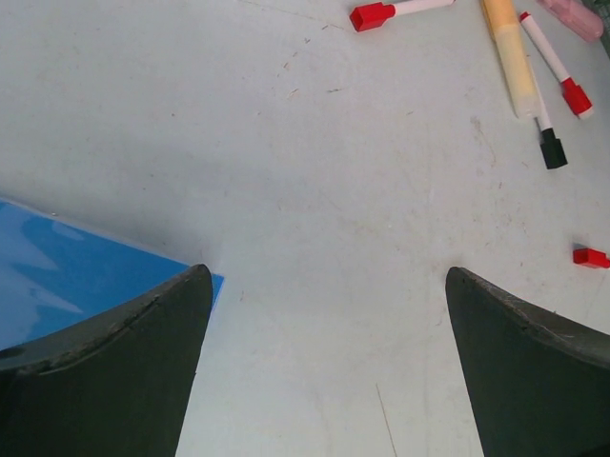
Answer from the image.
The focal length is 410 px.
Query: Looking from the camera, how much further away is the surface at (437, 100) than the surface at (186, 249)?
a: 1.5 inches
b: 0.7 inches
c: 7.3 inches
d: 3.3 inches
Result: d
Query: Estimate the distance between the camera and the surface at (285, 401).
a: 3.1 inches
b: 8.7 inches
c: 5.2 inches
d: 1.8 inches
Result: b
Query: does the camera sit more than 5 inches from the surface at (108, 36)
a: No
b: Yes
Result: b
